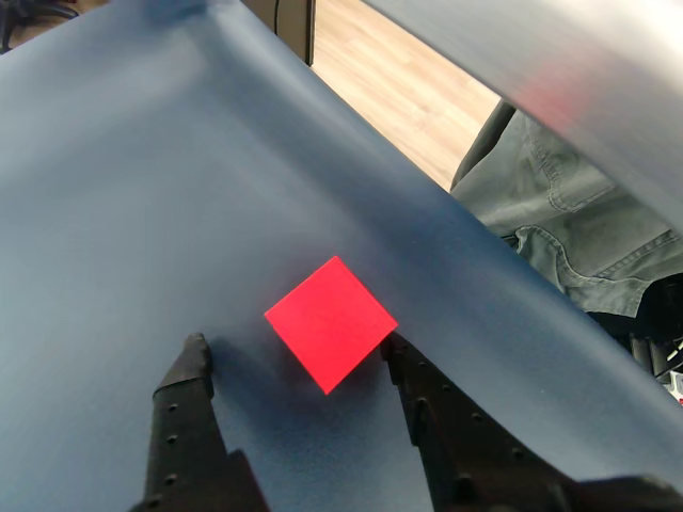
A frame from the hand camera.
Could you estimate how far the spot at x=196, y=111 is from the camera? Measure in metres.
Maybe 0.153 metres.
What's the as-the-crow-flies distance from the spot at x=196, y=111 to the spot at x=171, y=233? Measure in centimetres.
Best guess: 7.6 centimetres.
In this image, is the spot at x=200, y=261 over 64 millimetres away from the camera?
yes
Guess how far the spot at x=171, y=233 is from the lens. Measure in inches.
5.2 inches from the camera.
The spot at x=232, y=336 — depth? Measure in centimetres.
I'd say 12.3 centimetres.
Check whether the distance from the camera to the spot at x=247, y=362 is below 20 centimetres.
yes
